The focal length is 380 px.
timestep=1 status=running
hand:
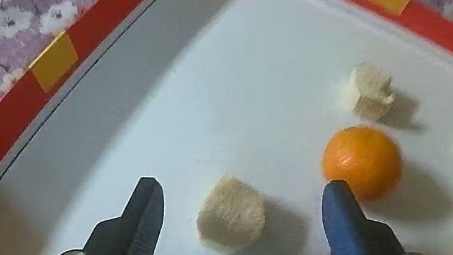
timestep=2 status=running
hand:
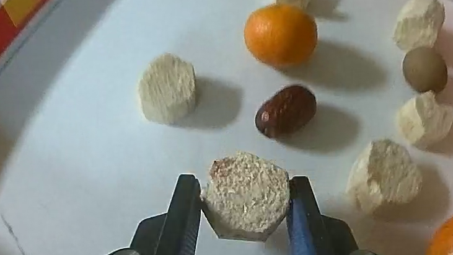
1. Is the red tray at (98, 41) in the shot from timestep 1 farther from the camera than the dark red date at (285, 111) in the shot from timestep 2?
Yes
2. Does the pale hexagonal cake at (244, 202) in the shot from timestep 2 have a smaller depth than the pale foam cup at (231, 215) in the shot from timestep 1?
Yes
